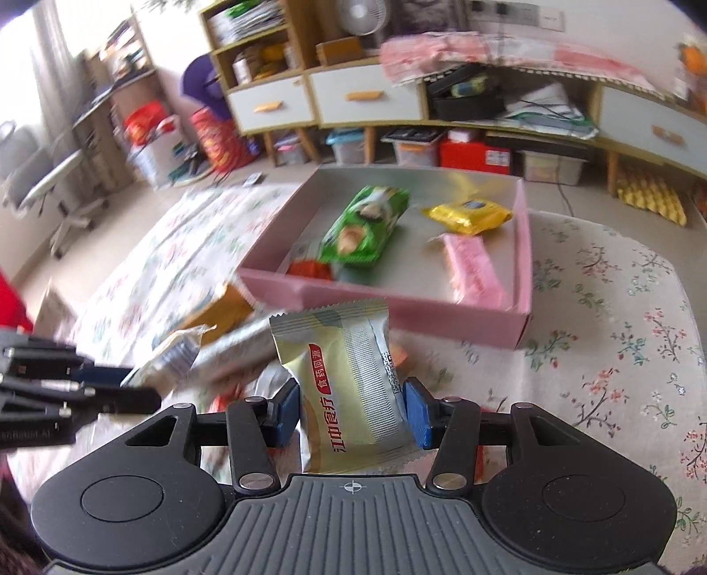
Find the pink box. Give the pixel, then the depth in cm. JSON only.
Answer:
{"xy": [397, 304], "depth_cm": 24.1}

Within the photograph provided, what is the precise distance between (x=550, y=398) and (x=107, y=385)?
0.288 meters

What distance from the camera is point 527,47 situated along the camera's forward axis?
60.4 centimetres

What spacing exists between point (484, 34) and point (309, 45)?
569 millimetres

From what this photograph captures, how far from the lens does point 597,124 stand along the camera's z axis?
63.2 centimetres

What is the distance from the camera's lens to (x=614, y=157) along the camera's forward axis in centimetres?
69.1

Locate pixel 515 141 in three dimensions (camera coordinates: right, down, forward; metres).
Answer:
(0.480, -0.486, 0.811)

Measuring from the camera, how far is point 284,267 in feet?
1.109

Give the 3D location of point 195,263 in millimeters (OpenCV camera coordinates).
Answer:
(-203, -53, 388)

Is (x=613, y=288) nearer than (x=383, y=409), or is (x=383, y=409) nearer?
(x=383, y=409)

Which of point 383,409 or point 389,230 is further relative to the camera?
point 389,230

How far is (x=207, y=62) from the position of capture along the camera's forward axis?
996 mm

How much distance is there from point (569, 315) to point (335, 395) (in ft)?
0.731

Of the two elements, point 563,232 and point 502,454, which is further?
point 563,232

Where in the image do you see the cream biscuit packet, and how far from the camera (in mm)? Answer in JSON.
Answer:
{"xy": [342, 376], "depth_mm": 136}

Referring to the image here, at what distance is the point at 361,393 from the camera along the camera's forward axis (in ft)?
0.433

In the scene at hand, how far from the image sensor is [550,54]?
1.900 feet

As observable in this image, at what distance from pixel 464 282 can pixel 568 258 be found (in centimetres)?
13.4

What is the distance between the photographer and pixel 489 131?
823 millimetres
